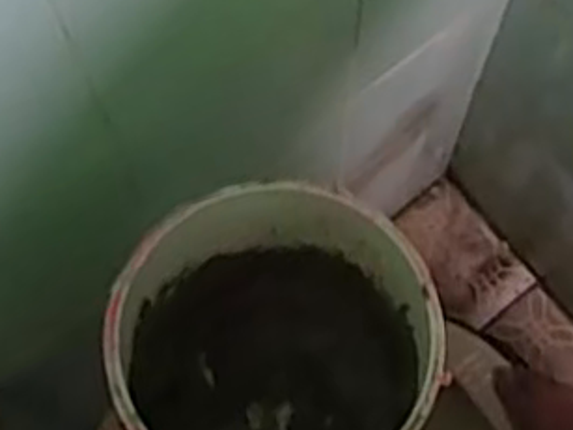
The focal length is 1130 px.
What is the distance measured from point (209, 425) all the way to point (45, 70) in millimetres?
286

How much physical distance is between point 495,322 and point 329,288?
0.88 meters

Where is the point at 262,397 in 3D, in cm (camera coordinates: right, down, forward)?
(-1.7, 12.8, 79.8)

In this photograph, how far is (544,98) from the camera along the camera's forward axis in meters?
1.16

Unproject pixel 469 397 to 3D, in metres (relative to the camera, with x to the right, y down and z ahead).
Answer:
(0.258, 0.256, 1.583)

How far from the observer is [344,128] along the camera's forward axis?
1.06 meters

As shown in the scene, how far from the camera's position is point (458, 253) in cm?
163.4

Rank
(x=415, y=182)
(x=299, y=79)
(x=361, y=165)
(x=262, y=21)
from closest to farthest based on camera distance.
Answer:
(x=262, y=21), (x=299, y=79), (x=361, y=165), (x=415, y=182)

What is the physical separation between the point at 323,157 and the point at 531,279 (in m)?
0.66

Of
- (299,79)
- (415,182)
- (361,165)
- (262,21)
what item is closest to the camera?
(262,21)

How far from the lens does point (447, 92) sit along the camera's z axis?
125.3 cm

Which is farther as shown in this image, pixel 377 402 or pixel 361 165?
pixel 361 165

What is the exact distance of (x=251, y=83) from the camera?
31.98 inches

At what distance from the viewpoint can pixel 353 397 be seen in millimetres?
786

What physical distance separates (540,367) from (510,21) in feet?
2.16

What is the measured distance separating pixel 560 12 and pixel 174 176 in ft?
1.28

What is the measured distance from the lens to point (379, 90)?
1046 mm

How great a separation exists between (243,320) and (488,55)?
0.55 metres

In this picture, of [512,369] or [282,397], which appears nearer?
[282,397]

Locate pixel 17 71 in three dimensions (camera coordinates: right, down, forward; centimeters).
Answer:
(-14.6, -7.8, 62.1)

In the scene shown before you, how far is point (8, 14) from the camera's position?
1.783ft

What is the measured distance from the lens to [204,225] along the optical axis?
2.280 feet

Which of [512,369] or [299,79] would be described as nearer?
[299,79]
